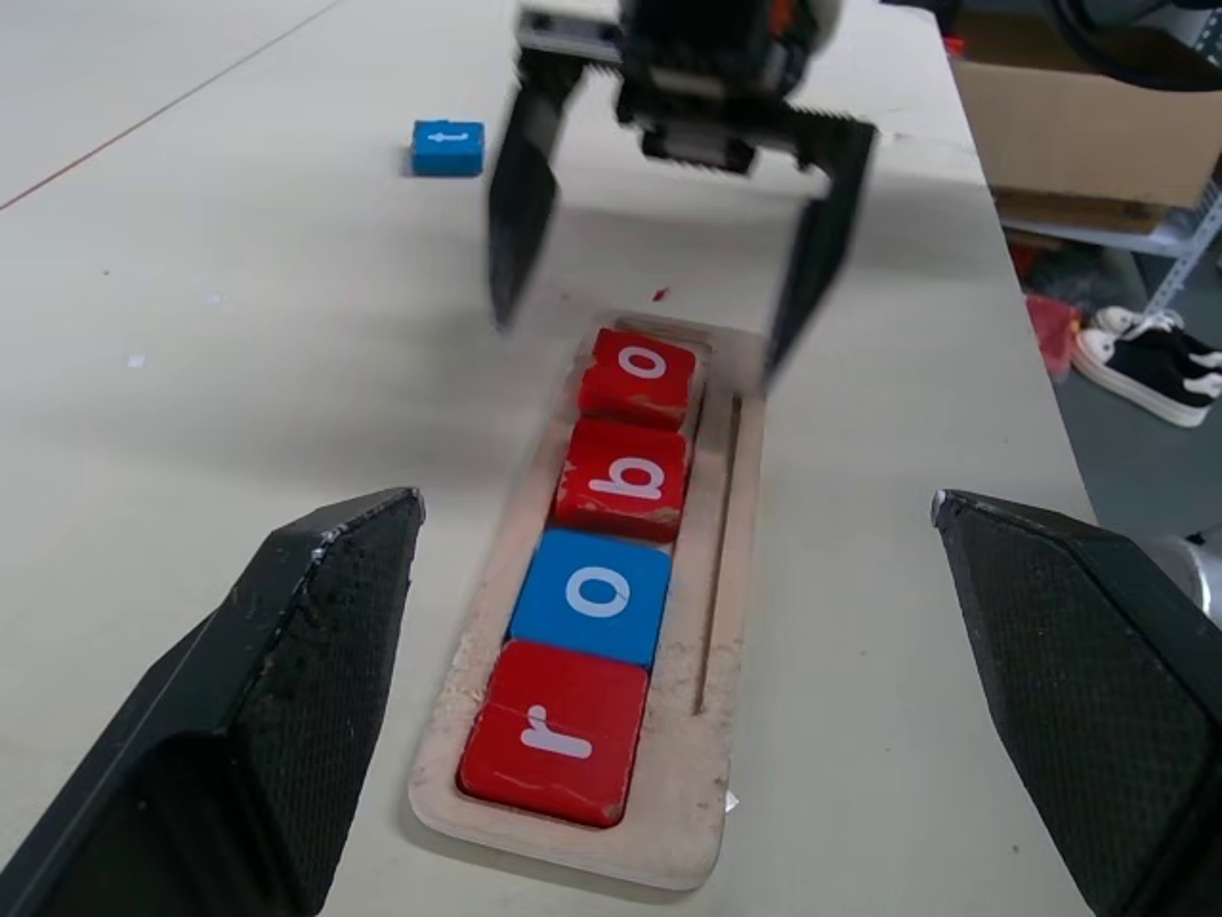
> How far should the jaws open to grab the wooden tray located at [663, 845]? Give it in mm. Roughly is fine.
57 mm.
> depth from camera for the wooden tray located at [663, 845]
Give it in mm. Roughly is fine.
129 mm.
> Judging by the image, how wide do you think the blue block located at [592, 597] is? Give it in mm. Roughly is fine.
29 mm.
> What's the camera depth reading for the blue block located at [592, 597]? Give it in mm. Roughly is fine.
155 mm.
